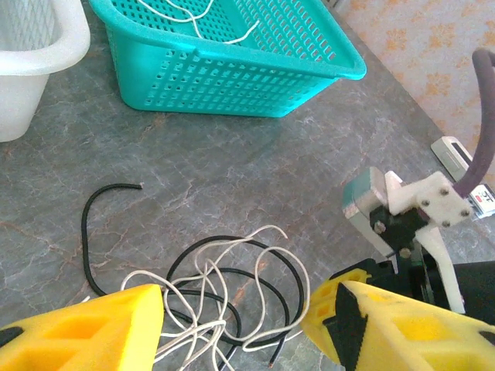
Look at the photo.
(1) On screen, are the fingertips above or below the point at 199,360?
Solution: Above
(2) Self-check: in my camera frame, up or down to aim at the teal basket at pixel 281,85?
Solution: up
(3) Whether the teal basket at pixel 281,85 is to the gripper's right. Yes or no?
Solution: Yes
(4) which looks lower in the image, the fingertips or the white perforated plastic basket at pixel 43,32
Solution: The fingertips
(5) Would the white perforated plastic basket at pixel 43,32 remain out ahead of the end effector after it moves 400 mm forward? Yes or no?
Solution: No
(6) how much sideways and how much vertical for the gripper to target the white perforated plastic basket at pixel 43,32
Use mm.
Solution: left 131 and up 76
